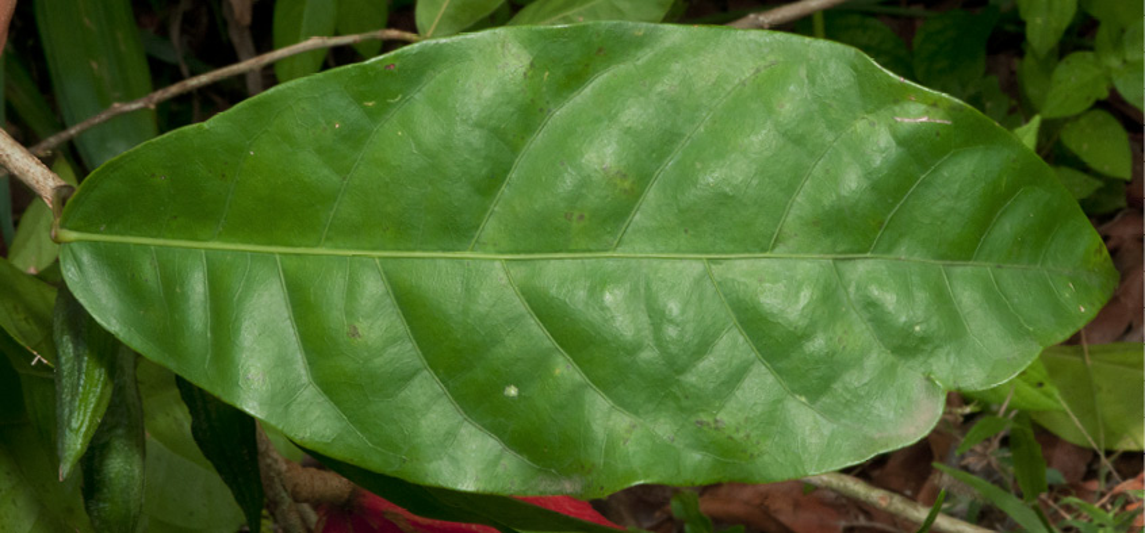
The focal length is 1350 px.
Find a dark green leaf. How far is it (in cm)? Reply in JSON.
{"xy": [588, 259], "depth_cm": 29.1}
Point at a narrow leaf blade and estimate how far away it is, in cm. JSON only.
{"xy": [79, 378], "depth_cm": 29.5}
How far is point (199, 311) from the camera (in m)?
0.29
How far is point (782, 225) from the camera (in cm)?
29.0
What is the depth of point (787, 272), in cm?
29.1
